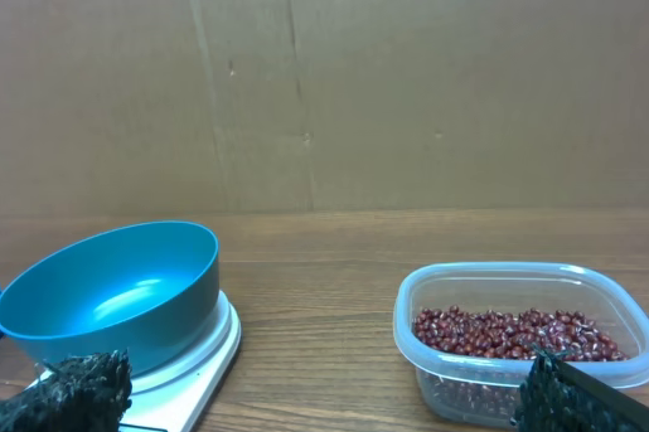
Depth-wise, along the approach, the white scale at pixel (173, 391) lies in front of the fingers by 15.7cm.
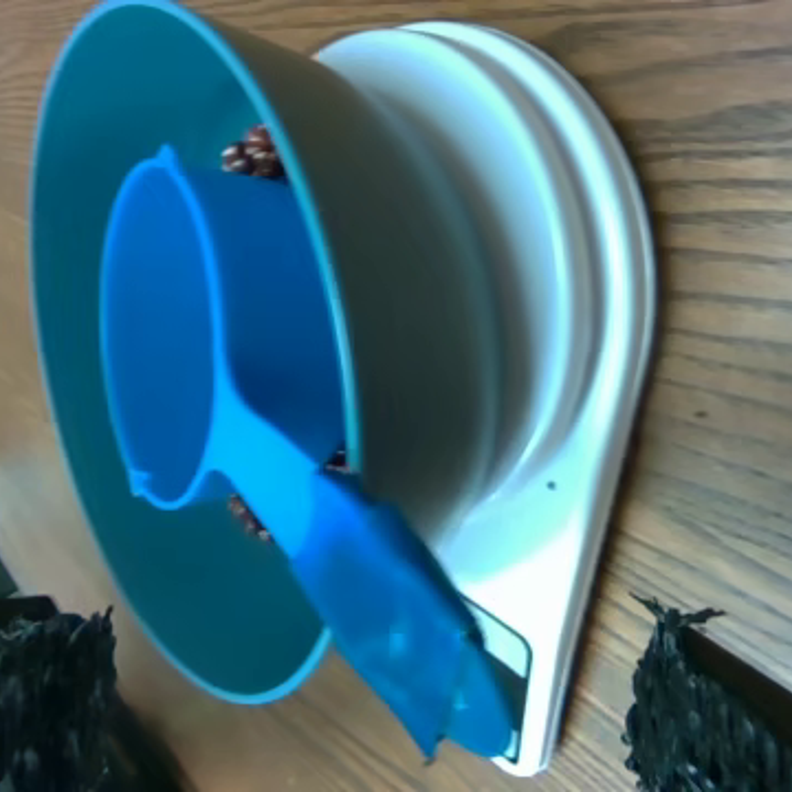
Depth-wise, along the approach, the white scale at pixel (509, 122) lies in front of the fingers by 10.2cm.
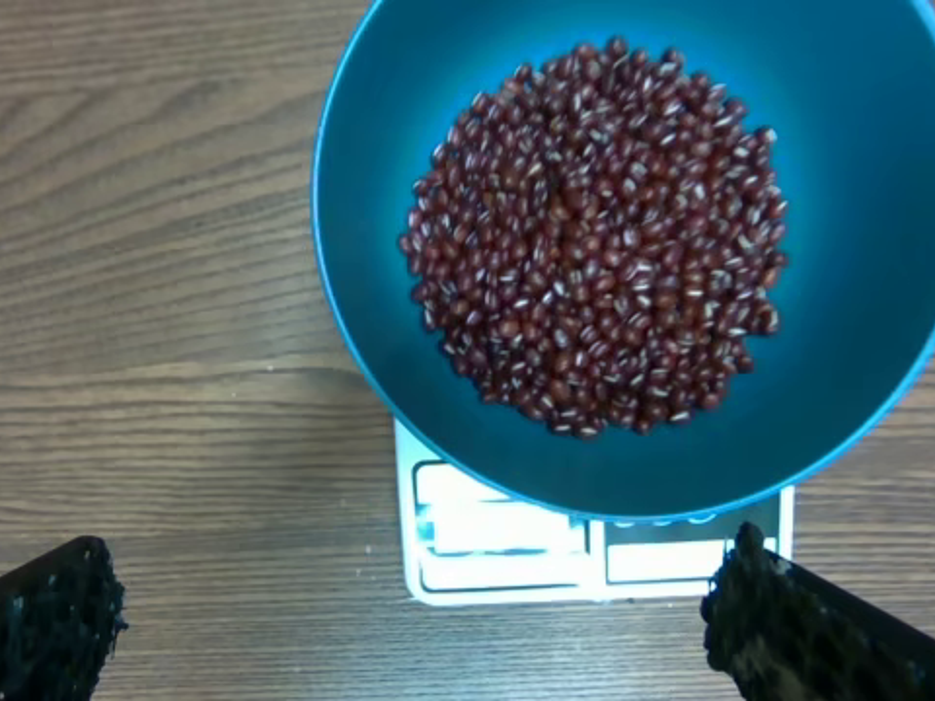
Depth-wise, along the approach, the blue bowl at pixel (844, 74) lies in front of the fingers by 12.4cm.
